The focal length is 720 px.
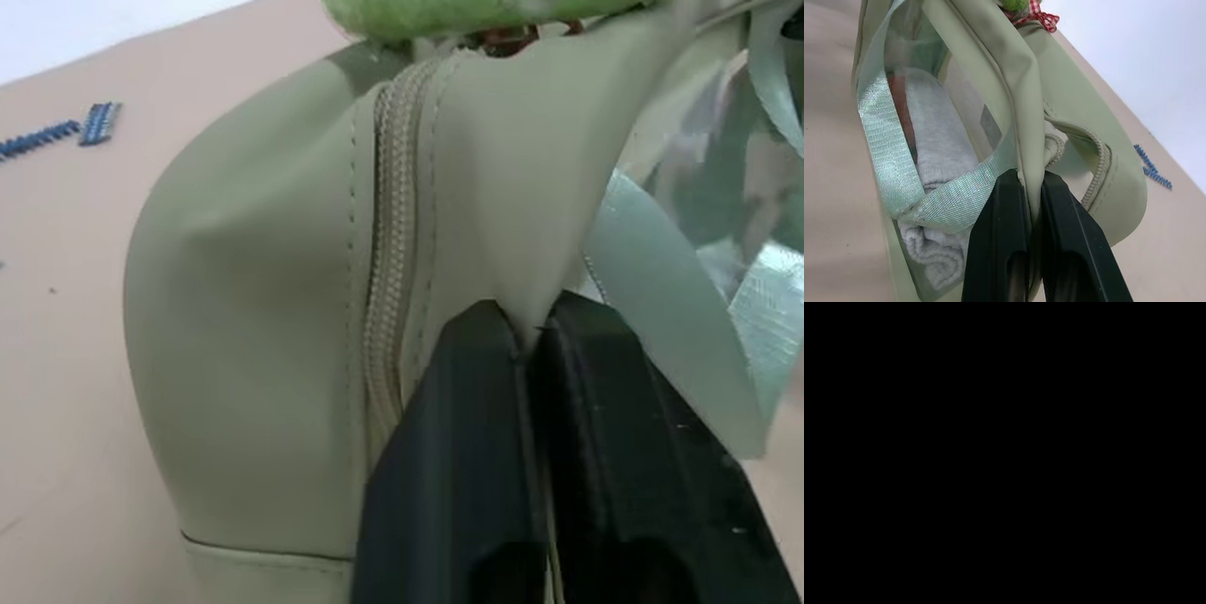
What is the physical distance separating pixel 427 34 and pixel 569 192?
0.058m

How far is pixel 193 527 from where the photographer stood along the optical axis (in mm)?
142

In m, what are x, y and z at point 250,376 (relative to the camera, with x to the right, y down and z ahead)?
(-0.026, 0.013, 0.125)

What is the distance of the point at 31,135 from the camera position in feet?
1.598

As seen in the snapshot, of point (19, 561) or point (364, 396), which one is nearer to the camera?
point (364, 396)

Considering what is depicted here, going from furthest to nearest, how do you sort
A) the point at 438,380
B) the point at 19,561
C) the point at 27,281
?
1. the point at 27,281
2. the point at 19,561
3. the point at 438,380

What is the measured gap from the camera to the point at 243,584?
0.142 metres

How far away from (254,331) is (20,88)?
57.6cm

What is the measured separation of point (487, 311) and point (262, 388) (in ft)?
0.170

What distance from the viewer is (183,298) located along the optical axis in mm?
125

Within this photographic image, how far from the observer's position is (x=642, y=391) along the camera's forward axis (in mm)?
68

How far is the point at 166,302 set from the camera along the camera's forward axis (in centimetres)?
12.6

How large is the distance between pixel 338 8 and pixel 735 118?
0.136 m

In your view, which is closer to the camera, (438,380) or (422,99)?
(438,380)

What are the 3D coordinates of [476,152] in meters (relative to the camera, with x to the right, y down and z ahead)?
(0.011, -0.022, 0.105)

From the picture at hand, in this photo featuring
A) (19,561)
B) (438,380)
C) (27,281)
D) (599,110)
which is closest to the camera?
(438,380)

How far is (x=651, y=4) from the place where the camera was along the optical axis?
13.3 cm

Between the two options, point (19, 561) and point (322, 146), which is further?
point (19, 561)

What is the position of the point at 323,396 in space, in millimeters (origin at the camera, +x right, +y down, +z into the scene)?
(-13, 16, 121)

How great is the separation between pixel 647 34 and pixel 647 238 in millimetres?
39

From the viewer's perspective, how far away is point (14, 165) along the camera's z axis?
18.29 inches

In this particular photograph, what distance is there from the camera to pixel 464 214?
10.4cm

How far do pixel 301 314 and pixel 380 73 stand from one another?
52mm
